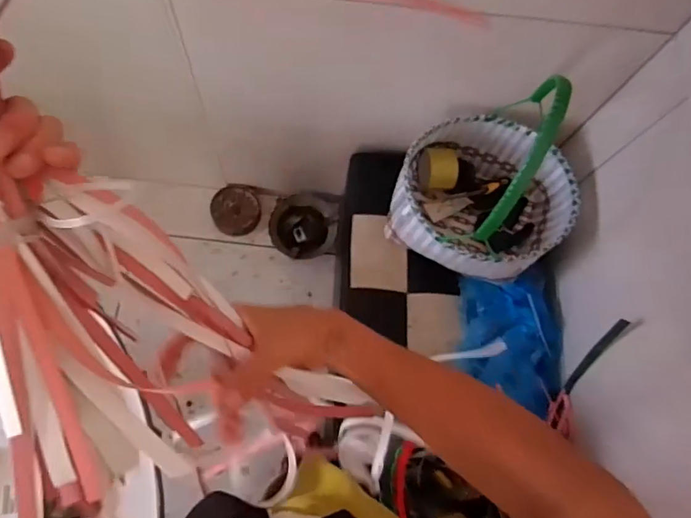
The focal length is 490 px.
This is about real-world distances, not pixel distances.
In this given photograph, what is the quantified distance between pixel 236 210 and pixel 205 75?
413mm

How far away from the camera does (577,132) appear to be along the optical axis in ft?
3.40

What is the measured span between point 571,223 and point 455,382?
66.5 centimetres

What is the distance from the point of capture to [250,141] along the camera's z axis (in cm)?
130.2

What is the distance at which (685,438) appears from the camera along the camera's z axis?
728mm

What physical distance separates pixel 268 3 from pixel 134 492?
0.97 m

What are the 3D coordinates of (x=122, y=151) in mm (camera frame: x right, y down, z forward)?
(-567, -275, 1181)

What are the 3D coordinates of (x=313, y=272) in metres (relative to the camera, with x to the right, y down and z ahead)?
(-0.099, 0.036, 1.426)

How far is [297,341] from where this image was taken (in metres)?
0.39

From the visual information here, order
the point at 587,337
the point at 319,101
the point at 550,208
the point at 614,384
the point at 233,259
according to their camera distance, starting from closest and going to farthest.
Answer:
the point at 614,384 < the point at 587,337 < the point at 550,208 < the point at 319,101 < the point at 233,259

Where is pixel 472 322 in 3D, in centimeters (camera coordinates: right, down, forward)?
(25.3, 12.6, 103.4)

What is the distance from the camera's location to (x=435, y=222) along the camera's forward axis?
3.546ft

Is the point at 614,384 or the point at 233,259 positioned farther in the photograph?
the point at 233,259

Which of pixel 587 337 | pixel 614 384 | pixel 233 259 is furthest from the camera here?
pixel 233 259

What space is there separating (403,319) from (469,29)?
610 mm

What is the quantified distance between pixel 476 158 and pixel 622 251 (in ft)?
1.20

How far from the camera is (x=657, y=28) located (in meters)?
0.80

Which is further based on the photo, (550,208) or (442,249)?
(550,208)

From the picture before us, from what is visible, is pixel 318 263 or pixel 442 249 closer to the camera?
pixel 442 249

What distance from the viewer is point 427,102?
3.736 feet

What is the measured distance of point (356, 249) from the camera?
3.499 feet

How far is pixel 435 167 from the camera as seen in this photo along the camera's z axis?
1097 millimetres

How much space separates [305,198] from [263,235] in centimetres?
16.9
